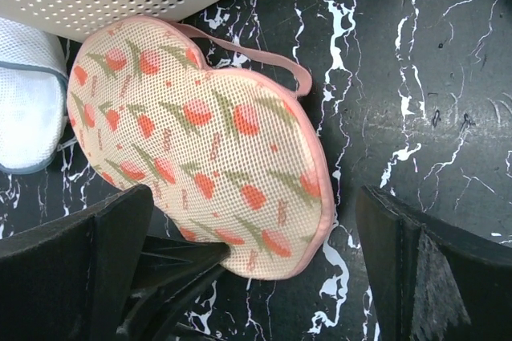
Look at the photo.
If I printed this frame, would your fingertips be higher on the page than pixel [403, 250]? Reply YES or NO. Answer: YES.
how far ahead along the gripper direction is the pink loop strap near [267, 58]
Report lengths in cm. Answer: 19.5 centimeters.
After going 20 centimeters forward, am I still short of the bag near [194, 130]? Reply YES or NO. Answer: NO.
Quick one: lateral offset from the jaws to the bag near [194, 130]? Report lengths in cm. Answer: 5.3 centimeters left.
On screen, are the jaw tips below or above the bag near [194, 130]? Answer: Below.
